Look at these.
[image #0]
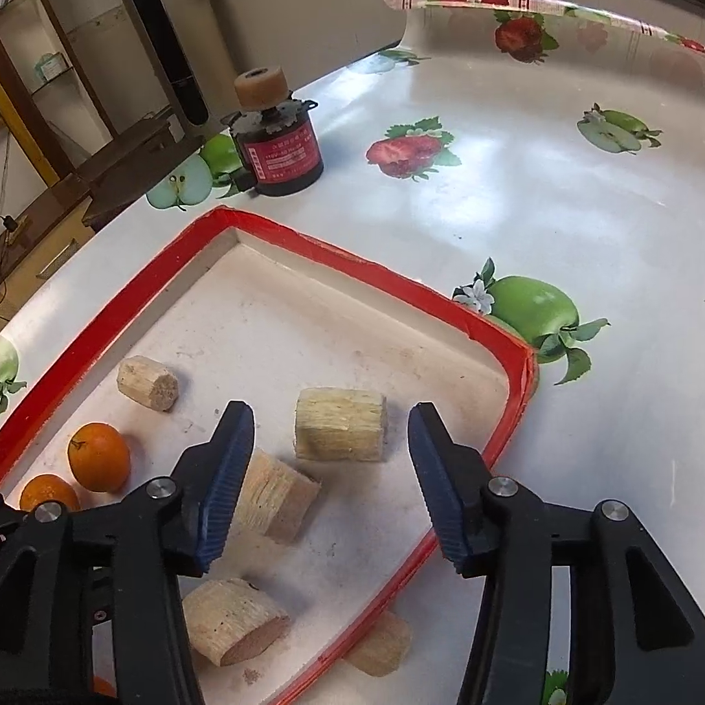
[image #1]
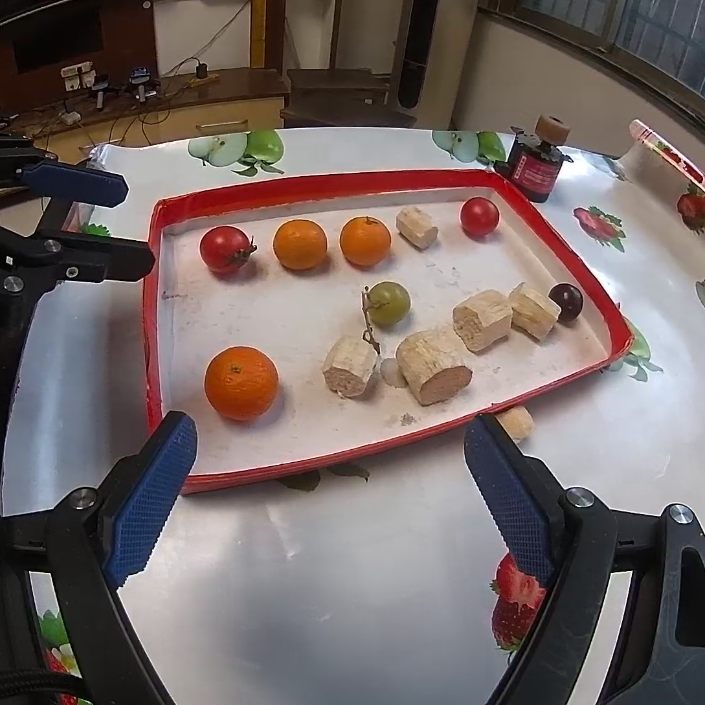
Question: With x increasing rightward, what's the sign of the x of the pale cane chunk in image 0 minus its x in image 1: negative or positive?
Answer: negative

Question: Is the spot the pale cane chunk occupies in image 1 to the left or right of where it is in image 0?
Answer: right

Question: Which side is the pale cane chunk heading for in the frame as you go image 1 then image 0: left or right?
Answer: left

